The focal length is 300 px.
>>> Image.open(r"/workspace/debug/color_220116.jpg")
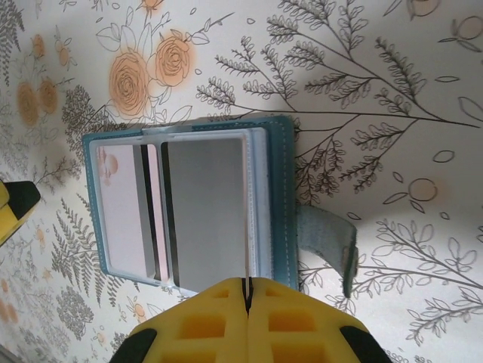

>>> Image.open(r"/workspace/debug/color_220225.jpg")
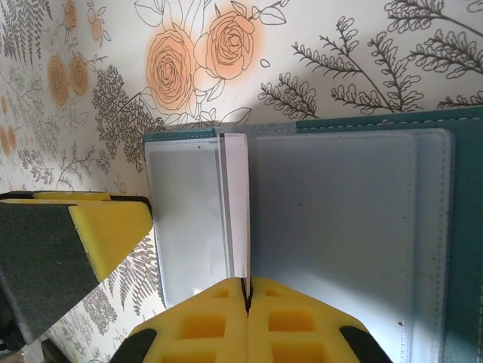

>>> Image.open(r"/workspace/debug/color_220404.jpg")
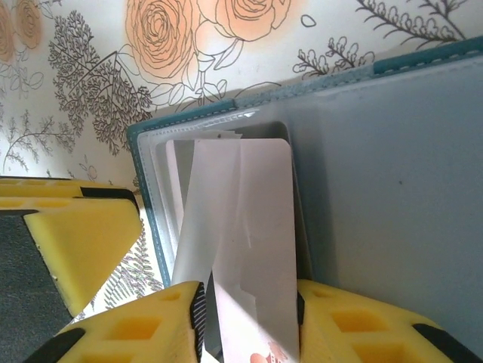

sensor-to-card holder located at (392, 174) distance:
7.3 cm.
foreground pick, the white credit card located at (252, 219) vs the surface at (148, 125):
The white credit card located at (252, 219).
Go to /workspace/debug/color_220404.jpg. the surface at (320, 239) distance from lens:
9.1 cm.
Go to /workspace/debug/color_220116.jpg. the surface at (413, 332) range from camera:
11.9 cm.
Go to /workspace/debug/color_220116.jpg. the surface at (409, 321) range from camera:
11.9 cm.
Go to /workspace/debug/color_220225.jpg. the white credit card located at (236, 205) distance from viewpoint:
13.2 cm.
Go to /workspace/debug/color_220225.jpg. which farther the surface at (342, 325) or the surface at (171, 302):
The surface at (171, 302).
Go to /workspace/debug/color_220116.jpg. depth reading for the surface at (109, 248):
20.7 cm.
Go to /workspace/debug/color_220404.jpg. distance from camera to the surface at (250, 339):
8.7 cm.
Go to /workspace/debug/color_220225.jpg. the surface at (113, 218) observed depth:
13.5 cm.
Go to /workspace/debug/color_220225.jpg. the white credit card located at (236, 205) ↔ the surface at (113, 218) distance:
5.8 cm.
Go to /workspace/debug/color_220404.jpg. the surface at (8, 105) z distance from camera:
20.3 cm.
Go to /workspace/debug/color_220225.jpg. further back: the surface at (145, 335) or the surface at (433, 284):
The surface at (433, 284).
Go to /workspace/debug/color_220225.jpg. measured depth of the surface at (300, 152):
10.8 cm.
